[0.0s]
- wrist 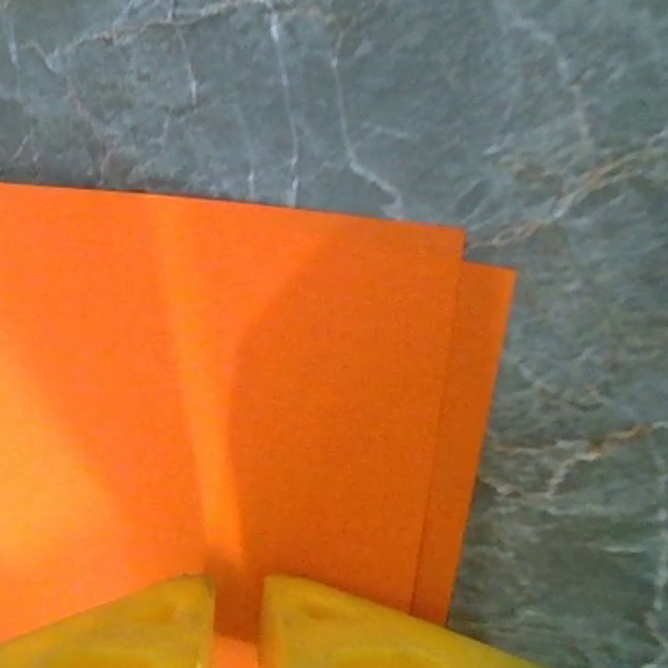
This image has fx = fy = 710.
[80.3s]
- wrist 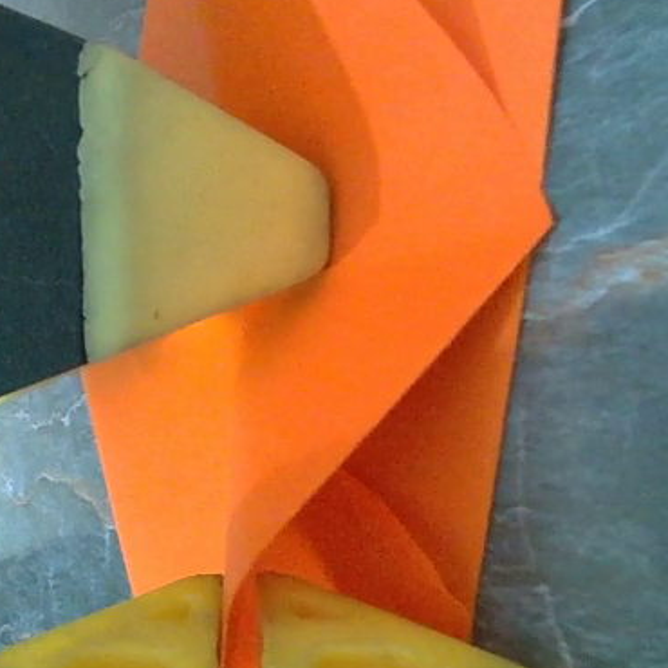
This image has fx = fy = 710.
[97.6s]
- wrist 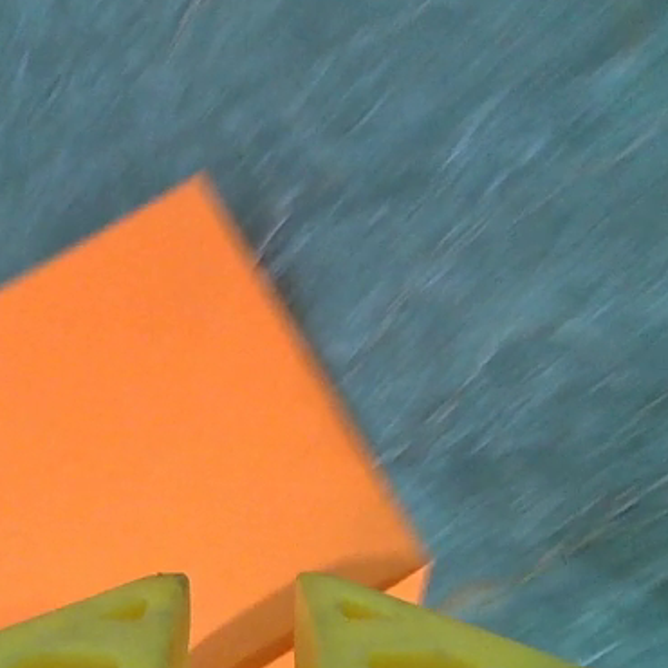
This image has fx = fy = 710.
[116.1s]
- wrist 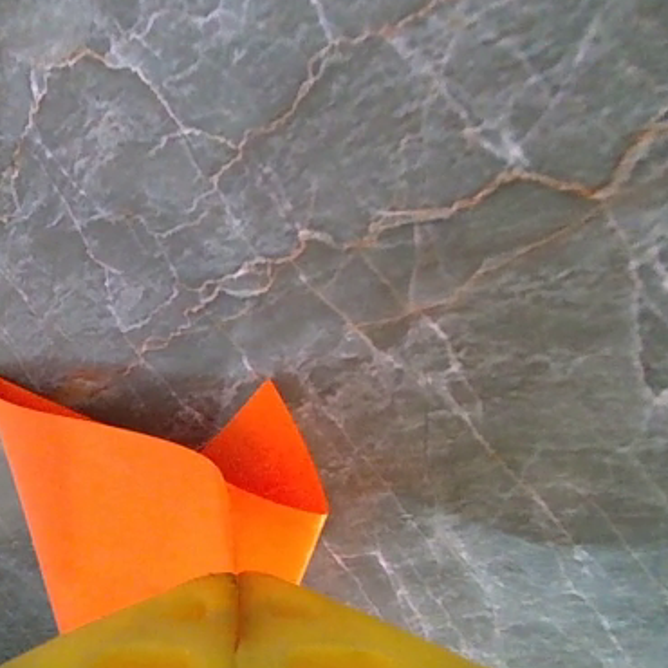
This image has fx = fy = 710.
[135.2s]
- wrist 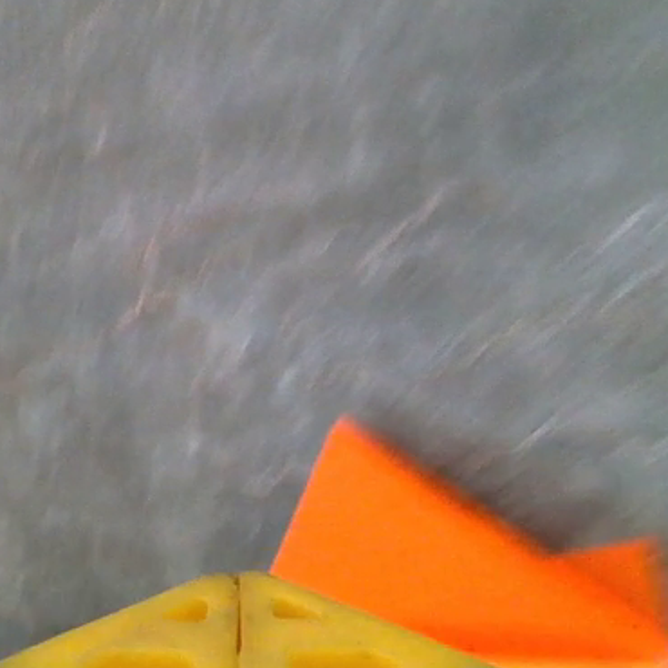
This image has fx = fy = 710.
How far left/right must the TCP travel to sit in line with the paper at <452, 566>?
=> 1.6 inches right.
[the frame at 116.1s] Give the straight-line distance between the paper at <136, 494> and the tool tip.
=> Approx. 1.4 inches.
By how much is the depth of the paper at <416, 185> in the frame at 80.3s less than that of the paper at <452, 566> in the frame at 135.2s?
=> 2.0 inches.
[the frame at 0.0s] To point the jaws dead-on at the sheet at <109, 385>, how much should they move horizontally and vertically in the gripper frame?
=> 0.7 inches left, then 1.0 inches up.
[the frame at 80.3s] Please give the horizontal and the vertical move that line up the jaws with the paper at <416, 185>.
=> 0.8 inches right, then 2.0 inches up.
